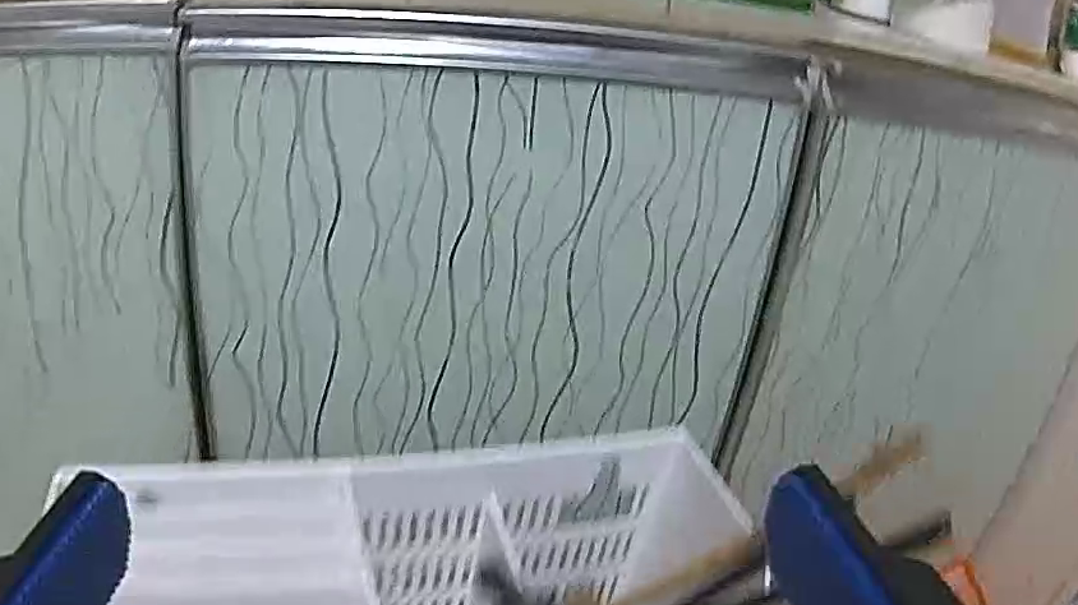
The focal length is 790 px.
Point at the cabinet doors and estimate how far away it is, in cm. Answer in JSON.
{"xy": [483, 240], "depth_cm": 56.6}
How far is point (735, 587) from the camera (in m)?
0.241
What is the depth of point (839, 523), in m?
0.092
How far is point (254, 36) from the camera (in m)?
0.496
